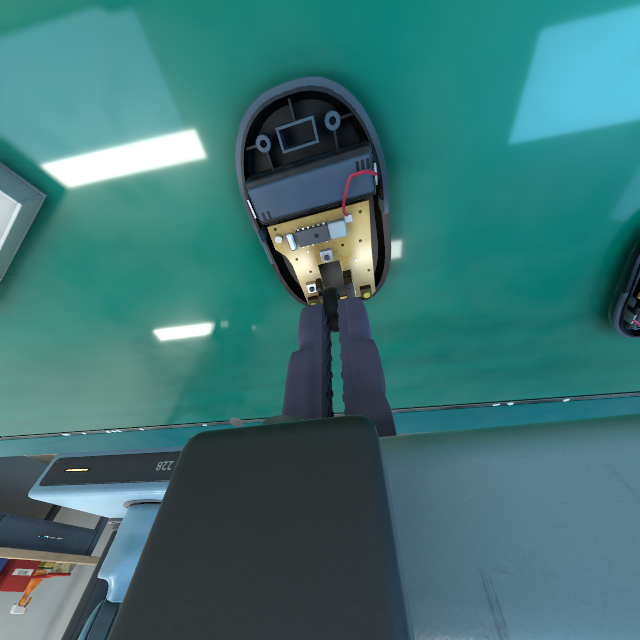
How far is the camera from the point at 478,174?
0.112 m

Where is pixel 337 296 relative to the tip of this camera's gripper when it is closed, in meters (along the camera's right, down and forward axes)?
(0.004, -0.009, -0.002)

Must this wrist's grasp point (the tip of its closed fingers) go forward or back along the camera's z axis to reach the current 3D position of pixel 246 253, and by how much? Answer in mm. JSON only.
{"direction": "forward", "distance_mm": 22}

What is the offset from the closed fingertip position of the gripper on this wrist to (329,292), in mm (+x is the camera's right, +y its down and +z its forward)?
(1, -10, -3)

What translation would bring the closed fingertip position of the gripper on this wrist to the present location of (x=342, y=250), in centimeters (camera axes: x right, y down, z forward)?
(0.8, -3.3, 0.8)

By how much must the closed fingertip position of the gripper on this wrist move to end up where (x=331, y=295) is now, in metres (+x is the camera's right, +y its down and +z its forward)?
(0.001, -0.009, -0.005)

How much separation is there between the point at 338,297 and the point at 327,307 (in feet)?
0.057

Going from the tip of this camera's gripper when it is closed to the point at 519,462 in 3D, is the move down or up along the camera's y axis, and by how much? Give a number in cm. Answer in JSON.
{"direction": "down", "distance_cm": 2.8}

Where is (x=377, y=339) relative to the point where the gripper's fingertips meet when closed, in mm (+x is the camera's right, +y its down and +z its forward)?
(40, 17, 69)

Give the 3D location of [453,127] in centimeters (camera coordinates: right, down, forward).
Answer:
(5.4, -7.8, 10.1)

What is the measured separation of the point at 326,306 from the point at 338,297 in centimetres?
1.7

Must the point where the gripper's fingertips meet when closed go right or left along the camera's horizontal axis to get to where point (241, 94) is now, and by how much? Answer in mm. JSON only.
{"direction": "left", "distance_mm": 34}

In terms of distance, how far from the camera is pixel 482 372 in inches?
8.48

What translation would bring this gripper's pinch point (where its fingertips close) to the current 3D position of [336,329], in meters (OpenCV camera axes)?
(0.004, 0.007, -0.001)

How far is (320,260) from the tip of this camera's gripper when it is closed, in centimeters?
3.2

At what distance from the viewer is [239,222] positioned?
0.422ft

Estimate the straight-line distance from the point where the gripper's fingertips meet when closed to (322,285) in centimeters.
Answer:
2.8

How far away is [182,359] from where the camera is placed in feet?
0.683

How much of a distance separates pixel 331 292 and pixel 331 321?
0.53 inches

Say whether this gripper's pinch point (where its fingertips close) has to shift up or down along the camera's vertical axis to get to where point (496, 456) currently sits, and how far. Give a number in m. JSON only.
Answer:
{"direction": "down", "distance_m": 0.027}
